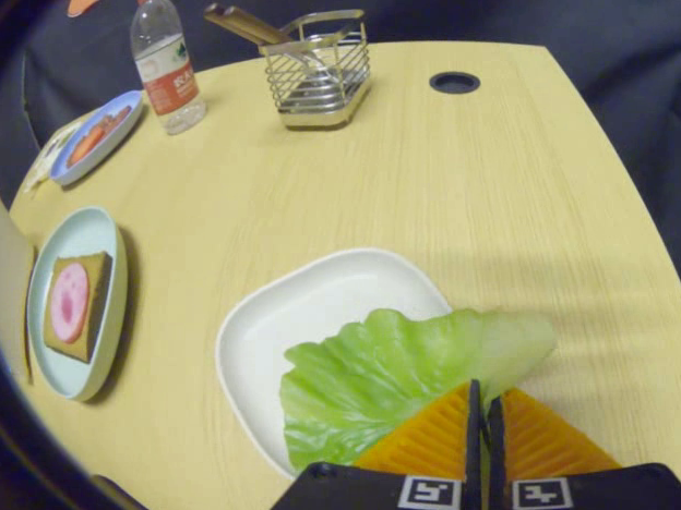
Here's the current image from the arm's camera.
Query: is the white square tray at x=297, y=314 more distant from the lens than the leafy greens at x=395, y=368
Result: yes
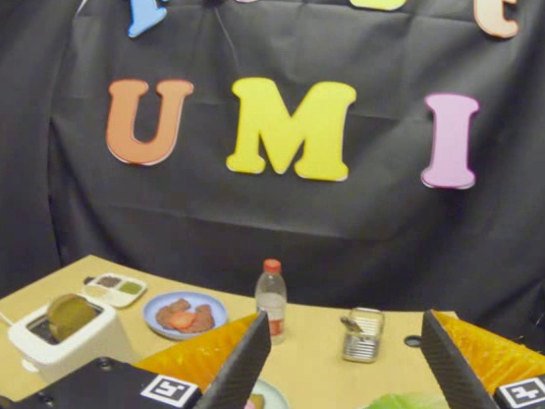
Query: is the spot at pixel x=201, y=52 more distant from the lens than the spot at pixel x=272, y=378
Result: yes
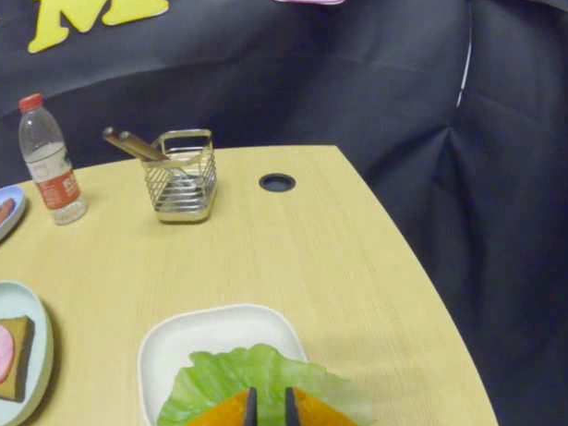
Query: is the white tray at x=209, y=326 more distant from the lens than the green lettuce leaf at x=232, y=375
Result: yes
